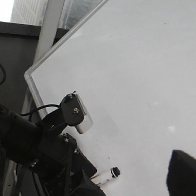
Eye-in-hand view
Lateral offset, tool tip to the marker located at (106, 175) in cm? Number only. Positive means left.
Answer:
-5
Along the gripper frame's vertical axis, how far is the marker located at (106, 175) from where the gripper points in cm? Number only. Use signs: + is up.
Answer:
-19
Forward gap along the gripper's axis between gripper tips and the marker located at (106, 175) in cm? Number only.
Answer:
25
